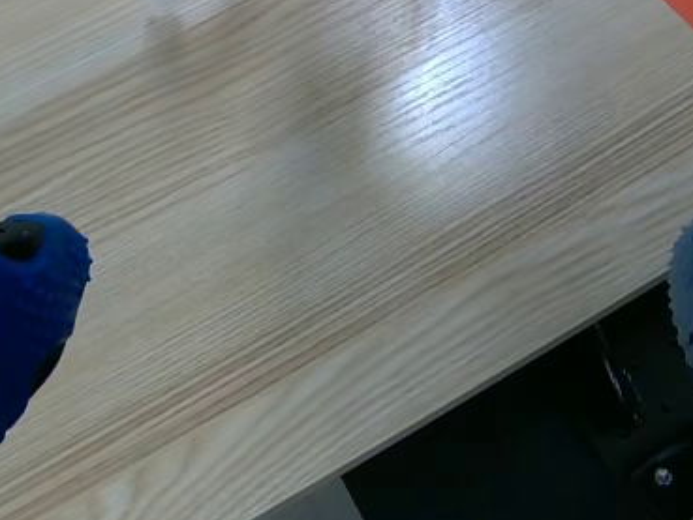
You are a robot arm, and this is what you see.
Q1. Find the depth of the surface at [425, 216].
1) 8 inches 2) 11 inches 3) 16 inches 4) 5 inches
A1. 2)

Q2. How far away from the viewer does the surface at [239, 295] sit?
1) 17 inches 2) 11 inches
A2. 2)

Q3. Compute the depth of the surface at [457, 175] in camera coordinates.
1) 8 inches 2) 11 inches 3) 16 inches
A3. 2)

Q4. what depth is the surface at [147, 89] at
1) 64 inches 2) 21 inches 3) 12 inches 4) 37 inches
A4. 3)

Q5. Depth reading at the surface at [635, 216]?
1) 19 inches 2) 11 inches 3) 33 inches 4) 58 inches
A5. 2)

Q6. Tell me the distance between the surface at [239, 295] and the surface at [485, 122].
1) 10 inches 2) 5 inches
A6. 2)

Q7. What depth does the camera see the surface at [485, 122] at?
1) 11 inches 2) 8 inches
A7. 1)

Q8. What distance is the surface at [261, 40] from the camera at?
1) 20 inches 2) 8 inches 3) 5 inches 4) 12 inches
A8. 4)

